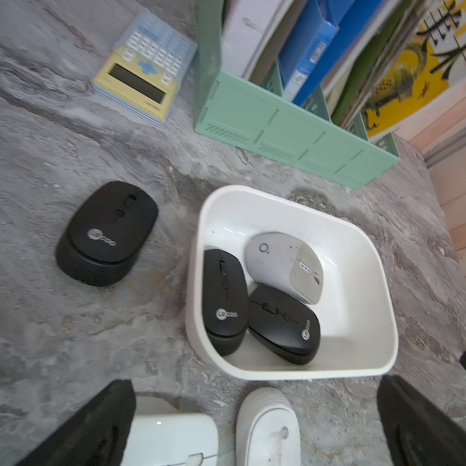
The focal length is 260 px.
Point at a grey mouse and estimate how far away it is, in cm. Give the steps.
Pixel: (287, 266)
Opposite edges: (245, 246), (323, 280)
Size in pixels = sqrt((323 - 245)^2 + (280 - 246)^2) = 85 px
Actual size ≈ 10.1 cm
Depth = focal length * actual size / size in pixels = 260 * 10.1 / 85 = 30.9 cm
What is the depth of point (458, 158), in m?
0.703
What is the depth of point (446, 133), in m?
0.726
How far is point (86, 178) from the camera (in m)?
0.251
